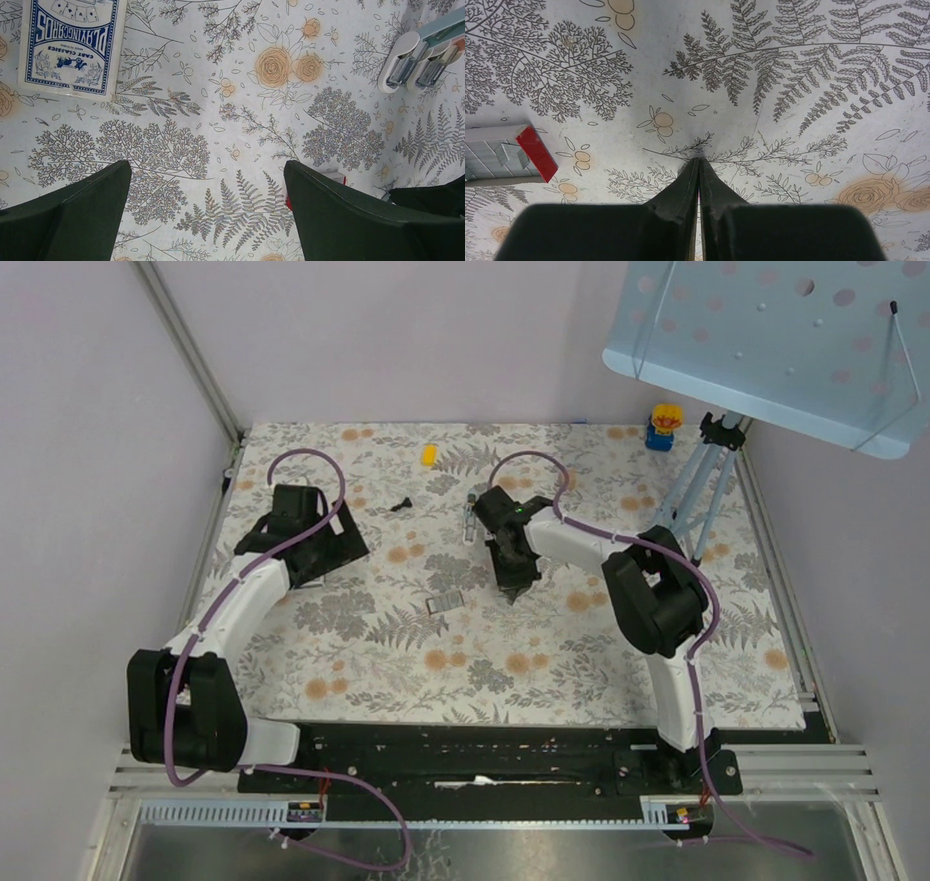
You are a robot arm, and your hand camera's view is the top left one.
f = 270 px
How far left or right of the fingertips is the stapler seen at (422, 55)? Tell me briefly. For the stapler seen at (422, 55): 231mm to the right.
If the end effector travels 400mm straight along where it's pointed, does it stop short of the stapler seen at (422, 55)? No.
